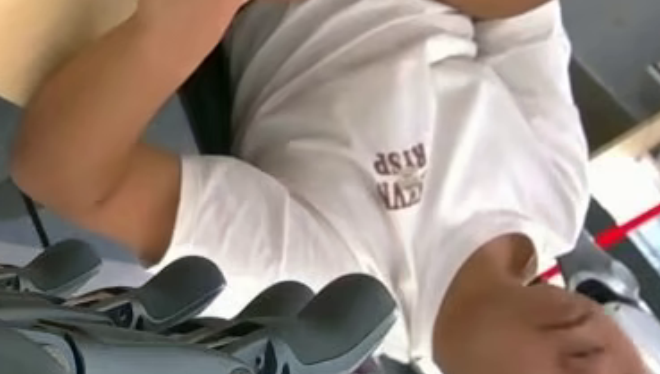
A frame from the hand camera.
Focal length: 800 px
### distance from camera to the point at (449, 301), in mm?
Estimated at 906mm.

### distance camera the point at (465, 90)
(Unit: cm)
The point at (465, 90) sits about 96.0cm away.

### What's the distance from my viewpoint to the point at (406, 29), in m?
Close to 0.946m.

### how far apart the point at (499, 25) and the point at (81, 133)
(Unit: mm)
Just about 582mm.

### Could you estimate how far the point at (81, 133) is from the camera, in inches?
I'd say 25.4in.

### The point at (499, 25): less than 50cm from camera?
No

